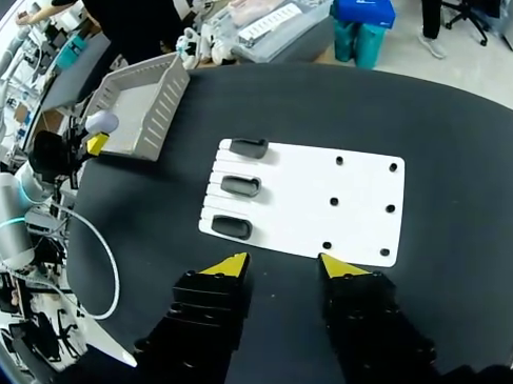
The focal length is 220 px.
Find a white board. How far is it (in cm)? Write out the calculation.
Pixel: (293, 217)
Opposite edges: (296, 253), (310, 147)
Apparent span = √((310 - 296)² + (253 - 147)²) = 107 px
Physical span ≈ 15.7 cm
Depth = focal length · physical span / apparent span = 220 · 15.7 / 107 = 32.3 cm
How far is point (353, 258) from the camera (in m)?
0.272
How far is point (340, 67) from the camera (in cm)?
38.3
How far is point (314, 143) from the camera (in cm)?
34.4
